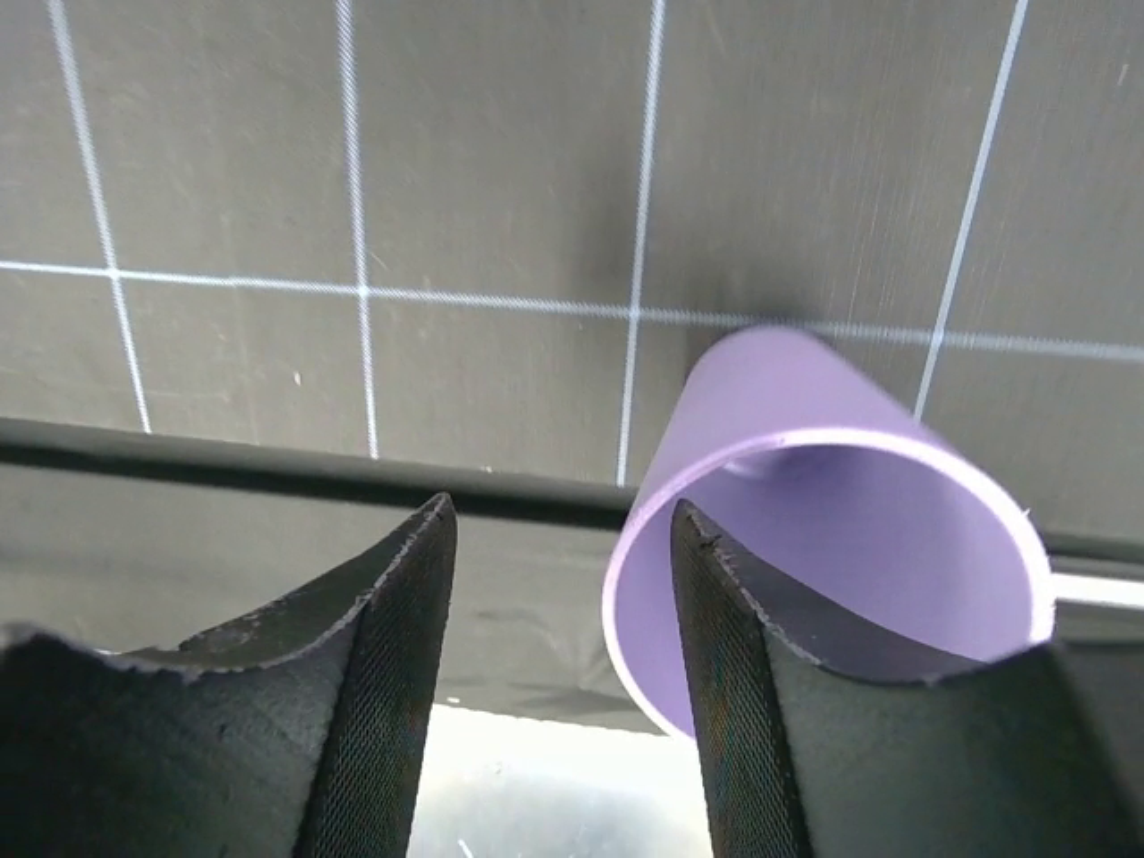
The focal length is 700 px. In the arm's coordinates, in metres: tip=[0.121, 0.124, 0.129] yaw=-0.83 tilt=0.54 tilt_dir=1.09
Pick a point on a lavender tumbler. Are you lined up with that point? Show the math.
Lavender tumbler: pixel (783, 442)
Going straight down, the gripper lands at: (632, 360)
Error right in the picture ≈ 0.042 m
Error up in the picture ≈ 0.024 m, ignoring height (the point only appears below the landing spot because of the viewpoint)
Picture right, in the arm's axes = (cos(yaw), sin(yaw)) = (cos(-0.83), sin(-0.83)) = (0.675, -0.738)
Picture up, in the arm's axes = (-sin(yaw), cos(yaw)) = (0.738, 0.675)
Move = error right × picture right + error up × picture up = 0.042 × (0.675, -0.738) + 0.024 × (0.738, 0.675) = (0.046, -0.015) m
Target = tip + move = (0.121, 0.124) + (0.046, -0.015) = (0.167, 0.109) m
Distance to move = √(0.046² + (-0.015)²) = 0.048 m
Lined up (within 0.02 m)? 0.048 ≥ 0.02, so no
